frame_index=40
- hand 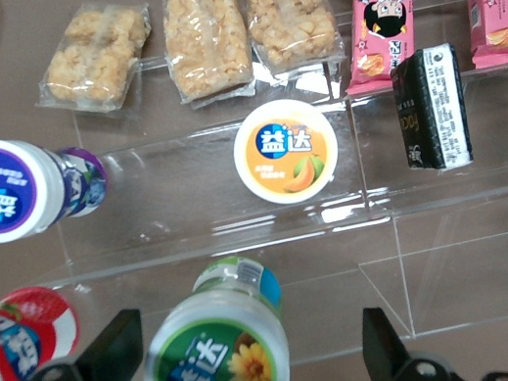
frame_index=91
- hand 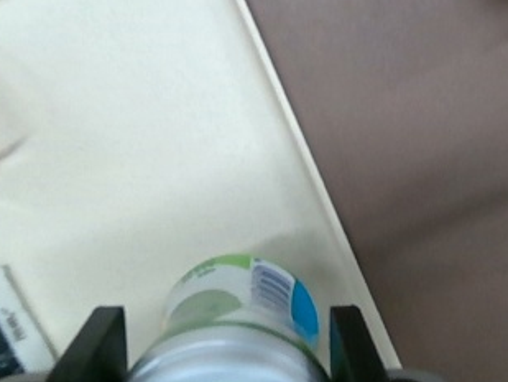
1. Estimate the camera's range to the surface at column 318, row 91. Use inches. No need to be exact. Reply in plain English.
The camera is 11 in from the surface at column 318, row 91.
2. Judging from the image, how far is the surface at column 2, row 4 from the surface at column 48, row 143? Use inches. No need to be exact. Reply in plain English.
I'd say 3 in.
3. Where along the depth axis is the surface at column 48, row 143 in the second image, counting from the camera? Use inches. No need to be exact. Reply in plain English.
Somewhere near 11 in.
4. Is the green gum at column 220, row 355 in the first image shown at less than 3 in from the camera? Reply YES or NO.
NO
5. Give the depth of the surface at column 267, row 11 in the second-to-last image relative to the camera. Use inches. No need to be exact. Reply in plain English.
Approximately 13 in.
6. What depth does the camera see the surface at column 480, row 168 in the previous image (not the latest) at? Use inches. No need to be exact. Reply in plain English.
I'd estimate 14 in.
